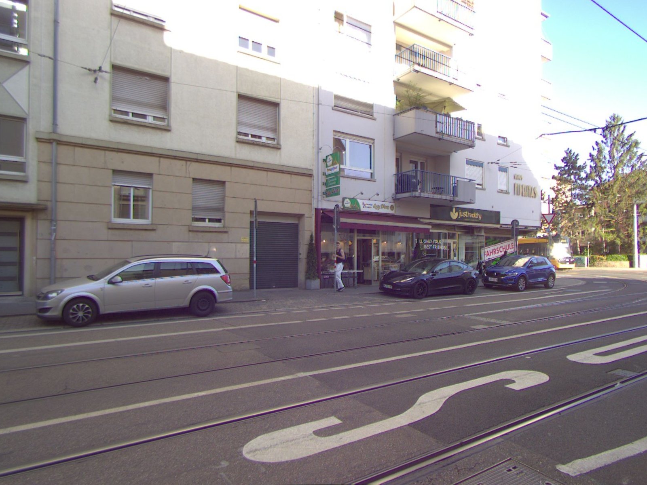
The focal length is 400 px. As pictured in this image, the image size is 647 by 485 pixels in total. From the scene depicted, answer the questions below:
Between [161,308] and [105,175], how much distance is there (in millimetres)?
4800

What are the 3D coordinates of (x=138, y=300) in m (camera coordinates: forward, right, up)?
(9.49, -4.39, -1.32)

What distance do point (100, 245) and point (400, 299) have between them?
32.0 feet

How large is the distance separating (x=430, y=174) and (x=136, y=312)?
55.7 feet

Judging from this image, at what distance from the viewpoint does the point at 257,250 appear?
1572 cm

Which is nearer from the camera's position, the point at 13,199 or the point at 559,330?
the point at 559,330

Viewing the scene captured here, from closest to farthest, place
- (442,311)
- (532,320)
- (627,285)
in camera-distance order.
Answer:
(532,320) → (442,311) → (627,285)

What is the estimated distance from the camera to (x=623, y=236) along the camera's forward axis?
60.9 meters

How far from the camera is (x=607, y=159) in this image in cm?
5386

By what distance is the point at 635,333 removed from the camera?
7120 mm

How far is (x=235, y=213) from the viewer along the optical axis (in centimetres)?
1486

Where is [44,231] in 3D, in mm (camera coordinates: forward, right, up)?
(11728, -8130, 301)

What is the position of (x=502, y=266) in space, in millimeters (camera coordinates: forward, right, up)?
(17857, 8071, -1054)

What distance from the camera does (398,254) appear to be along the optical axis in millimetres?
20583

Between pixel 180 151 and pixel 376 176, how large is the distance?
29.0 feet

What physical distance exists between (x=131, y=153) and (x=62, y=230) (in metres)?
3.06

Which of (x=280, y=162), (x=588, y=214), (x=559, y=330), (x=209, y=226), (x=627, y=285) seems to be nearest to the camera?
(x=559, y=330)

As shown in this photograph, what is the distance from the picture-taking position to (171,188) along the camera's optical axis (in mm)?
13656

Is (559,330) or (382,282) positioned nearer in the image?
(559,330)

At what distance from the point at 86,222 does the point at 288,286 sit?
289 inches

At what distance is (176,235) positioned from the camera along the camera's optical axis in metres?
13.7

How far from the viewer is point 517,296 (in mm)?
13811
